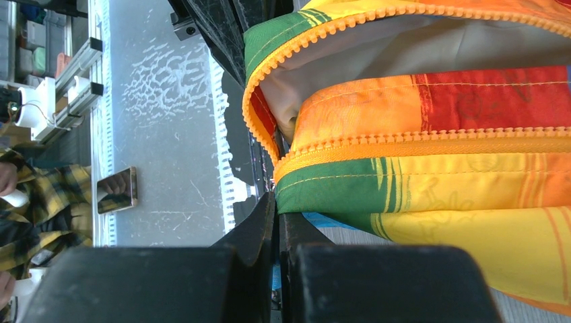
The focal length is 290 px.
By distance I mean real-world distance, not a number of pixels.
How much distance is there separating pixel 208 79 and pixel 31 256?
842 millimetres

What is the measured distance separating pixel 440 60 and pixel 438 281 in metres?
0.128

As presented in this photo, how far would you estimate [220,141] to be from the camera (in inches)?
16.56

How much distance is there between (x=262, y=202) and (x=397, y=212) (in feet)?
0.181

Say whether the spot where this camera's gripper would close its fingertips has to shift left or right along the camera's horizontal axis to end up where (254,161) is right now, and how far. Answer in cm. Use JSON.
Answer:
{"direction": "left", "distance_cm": 3.2}

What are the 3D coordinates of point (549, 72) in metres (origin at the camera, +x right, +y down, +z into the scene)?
(0.106, -0.037, 0.114)

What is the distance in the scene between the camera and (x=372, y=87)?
0.404ft

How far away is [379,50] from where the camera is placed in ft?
0.431

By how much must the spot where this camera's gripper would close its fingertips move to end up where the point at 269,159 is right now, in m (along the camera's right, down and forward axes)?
(-0.013, -0.026, 0.218)

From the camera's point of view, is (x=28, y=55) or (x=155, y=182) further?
(x=28, y=55)

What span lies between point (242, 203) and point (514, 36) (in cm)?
32.3

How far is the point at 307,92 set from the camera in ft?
0.457

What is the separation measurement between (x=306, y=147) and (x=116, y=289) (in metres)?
0.100

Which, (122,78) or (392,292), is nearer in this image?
(392,292)

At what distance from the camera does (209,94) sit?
1.455 ft

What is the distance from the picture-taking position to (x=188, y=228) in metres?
0.456

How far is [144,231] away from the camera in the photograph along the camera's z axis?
0.533m

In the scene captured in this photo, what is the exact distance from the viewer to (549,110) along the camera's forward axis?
0.110 meters

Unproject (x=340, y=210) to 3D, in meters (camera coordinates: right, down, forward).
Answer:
(0.023, 0.018, 0.114)

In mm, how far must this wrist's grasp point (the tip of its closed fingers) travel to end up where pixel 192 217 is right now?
337

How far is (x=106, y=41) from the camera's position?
69.2 cm

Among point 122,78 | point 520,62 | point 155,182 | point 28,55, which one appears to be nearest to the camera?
point 520,62

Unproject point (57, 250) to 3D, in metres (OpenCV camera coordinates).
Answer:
(-0.671, 0.256, 0.861)

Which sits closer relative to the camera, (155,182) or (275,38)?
(275,38)

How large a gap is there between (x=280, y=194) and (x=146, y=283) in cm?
9.4

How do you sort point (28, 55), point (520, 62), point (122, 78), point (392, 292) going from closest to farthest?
point (392, 292) → point (520, 62) → point (122, 78) → point (28, 55)

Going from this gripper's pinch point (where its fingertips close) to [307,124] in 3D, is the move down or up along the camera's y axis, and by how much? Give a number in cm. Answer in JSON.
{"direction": "up", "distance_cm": 3.7}
